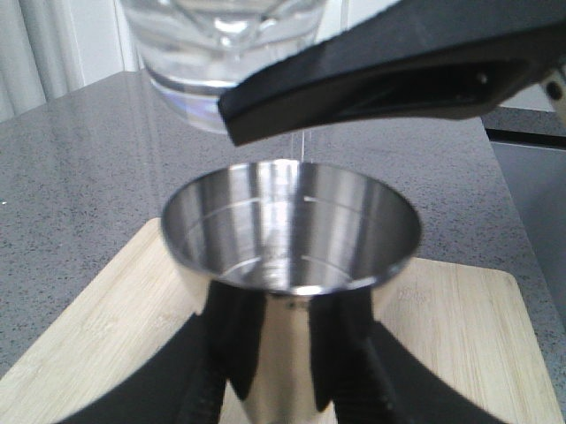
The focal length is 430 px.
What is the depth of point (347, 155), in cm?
52.6
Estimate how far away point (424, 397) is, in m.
0.069
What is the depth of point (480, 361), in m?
0.246
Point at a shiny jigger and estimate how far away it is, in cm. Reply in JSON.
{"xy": [281, 245], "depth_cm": 10.9}
